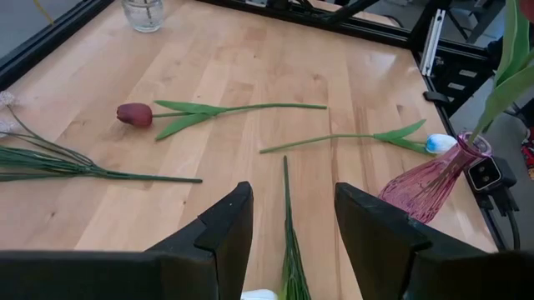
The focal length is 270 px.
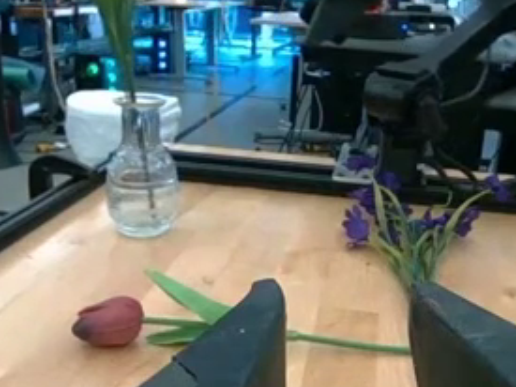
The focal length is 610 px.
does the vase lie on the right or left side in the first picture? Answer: Right
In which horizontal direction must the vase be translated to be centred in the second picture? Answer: Right
